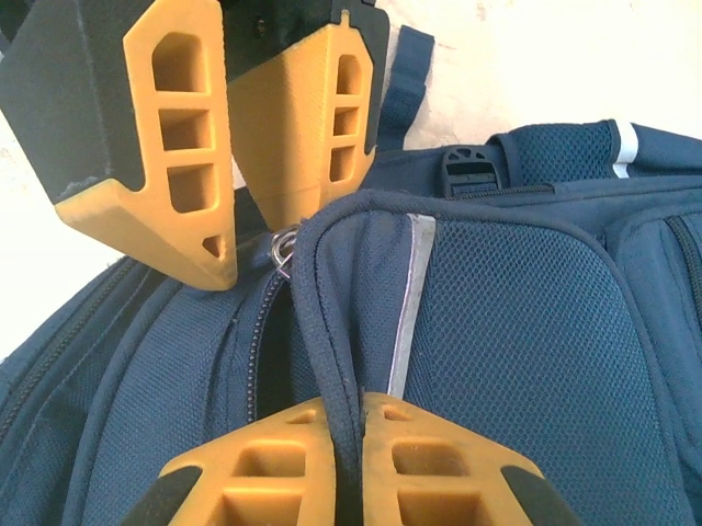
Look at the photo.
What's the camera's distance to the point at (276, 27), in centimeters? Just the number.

11.6

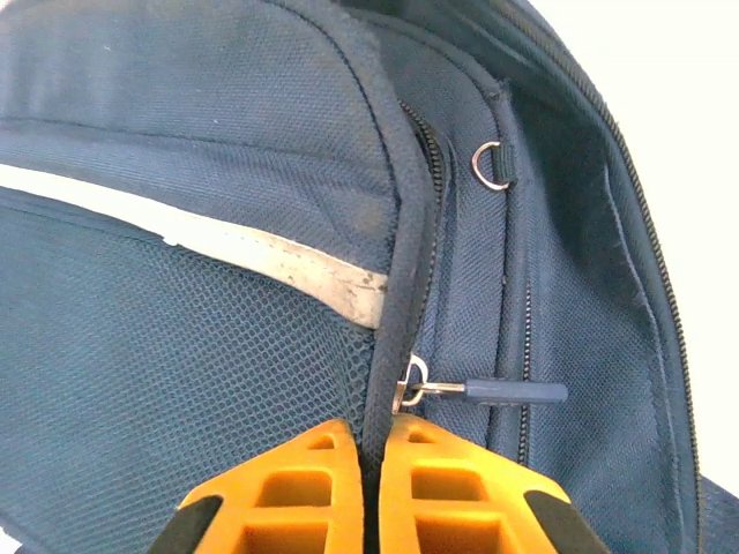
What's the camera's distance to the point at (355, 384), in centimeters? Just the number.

8.2

